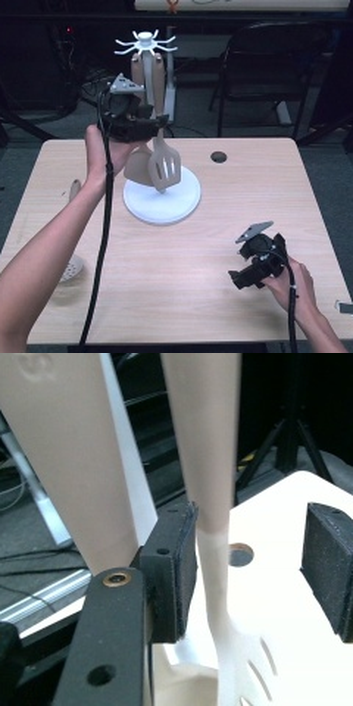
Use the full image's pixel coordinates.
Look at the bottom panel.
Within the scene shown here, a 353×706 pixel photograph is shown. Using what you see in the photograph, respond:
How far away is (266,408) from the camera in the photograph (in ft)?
4.64

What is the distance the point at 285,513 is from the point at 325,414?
1163 millimetres

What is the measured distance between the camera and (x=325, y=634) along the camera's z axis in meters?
0.38

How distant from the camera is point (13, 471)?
6.372ft

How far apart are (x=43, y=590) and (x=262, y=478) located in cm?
111.4

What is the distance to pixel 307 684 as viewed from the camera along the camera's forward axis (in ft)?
1.12

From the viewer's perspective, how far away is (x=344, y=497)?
54.5 cm

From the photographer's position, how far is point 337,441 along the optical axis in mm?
1458

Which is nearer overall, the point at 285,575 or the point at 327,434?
the point at 285,575

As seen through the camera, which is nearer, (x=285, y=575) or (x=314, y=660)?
(x=314, y=660)

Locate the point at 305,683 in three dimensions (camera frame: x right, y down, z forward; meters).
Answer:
(0.146, 0.176, 0.344)

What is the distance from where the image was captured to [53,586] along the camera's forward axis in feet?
4.41

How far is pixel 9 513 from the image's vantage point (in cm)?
169.5

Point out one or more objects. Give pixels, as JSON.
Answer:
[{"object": "handle", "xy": [208, 441]}]

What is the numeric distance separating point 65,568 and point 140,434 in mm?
628

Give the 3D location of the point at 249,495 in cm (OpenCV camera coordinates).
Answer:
(35.7, -16.8, 152.6)

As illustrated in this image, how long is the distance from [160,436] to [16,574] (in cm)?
81.4

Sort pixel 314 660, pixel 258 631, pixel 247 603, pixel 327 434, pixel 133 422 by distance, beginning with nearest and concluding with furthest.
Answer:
pixel 314 660, pixel 258 631, pixel 247 603, pixel 133 422, pixel 327 434
